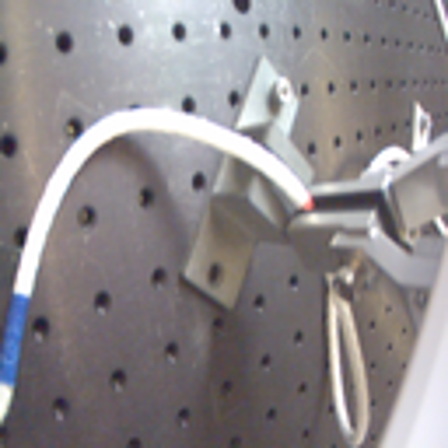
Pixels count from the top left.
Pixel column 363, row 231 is 0.070 m above the table.
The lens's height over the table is 0.130 m.
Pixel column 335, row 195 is 0.051 m above the table.
